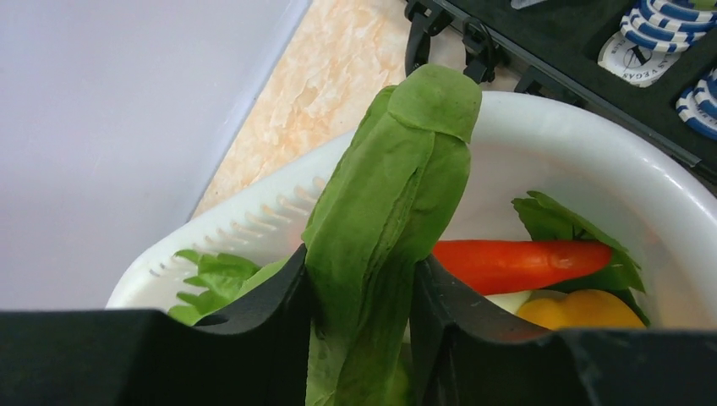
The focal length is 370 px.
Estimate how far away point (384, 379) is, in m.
0.126
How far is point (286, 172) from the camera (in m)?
0.174
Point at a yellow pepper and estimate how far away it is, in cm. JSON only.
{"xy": [551, 317], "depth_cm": 18.1}
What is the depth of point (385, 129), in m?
0.103
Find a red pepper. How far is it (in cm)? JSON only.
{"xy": [501, 266], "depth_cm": 17.4}
